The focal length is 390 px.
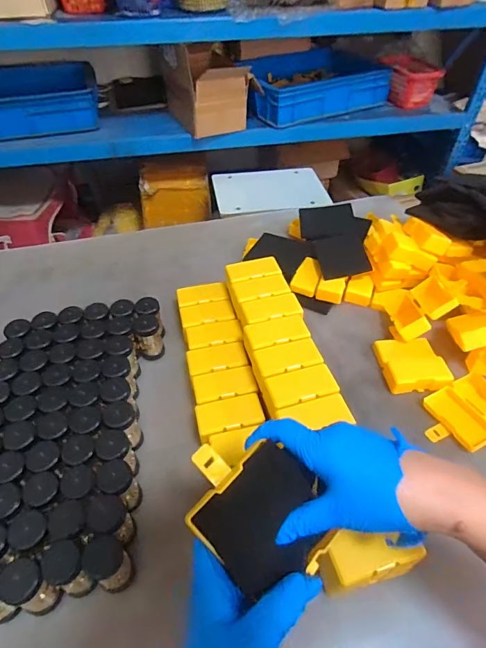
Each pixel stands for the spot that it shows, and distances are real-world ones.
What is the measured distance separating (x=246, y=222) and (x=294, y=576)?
638 millimetres

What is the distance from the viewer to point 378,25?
112.6 cm

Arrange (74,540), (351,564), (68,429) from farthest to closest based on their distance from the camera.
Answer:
(68,429), (74,540), (351,564)

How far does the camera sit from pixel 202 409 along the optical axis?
1.583 feet

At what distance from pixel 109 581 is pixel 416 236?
612 millimetres

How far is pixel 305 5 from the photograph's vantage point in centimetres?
109.7

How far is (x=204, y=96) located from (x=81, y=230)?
83.0cm

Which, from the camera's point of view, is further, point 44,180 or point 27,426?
point 44,180

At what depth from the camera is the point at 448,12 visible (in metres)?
1.125

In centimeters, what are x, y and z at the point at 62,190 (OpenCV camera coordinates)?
(-73.1, -54.2, 158.9)

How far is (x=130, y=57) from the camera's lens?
59.25 inches

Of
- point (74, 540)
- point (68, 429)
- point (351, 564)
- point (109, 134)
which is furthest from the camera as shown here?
point (109, 134)

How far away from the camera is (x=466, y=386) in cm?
54.5

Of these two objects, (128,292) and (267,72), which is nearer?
(128,292)

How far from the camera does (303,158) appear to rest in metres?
1.716

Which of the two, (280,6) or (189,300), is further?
(280,6)

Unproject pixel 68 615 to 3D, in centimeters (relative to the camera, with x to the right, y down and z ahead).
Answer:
(-16.9, 28.3, 37.9)

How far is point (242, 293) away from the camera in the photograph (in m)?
0.560

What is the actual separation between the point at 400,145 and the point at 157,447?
1621 millimetres

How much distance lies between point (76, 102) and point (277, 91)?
61.7 centimetres

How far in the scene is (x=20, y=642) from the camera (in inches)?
14.08

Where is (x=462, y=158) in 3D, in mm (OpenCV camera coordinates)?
(818, -618, 1462)

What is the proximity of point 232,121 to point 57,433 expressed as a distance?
3.602ft
